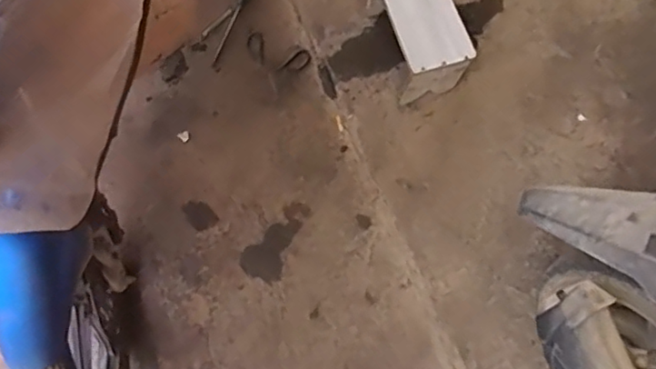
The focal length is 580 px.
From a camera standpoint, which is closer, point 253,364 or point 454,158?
point 253,364

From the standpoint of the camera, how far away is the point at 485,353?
147.3 cm

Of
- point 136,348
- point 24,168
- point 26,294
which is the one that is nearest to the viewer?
point 24,168

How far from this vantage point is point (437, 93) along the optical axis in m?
1.647

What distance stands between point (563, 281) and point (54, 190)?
3.389 ft

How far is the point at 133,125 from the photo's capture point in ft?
5.046

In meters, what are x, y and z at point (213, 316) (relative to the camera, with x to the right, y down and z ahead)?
(-0.292, 0.334, 1.443)

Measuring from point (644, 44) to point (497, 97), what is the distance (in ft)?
1.512

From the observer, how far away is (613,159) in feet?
5.439

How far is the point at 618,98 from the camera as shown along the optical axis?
1707 millimetres

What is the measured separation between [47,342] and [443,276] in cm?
99.1

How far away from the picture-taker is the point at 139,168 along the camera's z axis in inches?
60.09

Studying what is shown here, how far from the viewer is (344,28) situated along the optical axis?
170.4 centimetres

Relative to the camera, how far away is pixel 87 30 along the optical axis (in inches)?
25.57

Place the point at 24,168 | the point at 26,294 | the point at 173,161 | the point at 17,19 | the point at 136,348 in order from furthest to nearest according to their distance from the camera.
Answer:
1. the point at 173,161
2. the point at 136,348
3. the point at 26,294
4. the point at 24,168
5. the point at 17,19

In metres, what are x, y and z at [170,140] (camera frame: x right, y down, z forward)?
(-0.431, -0.120, 1.553)

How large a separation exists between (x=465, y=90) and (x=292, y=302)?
0.750 metres

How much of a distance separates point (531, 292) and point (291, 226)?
0.621 metres

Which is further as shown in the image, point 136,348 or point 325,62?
point 325,62

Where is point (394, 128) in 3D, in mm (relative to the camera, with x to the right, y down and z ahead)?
(175, -151, 1627)

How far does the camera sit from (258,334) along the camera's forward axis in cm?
145.4

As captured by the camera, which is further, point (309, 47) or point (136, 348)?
point (309, 47)

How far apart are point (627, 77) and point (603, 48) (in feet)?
0.339
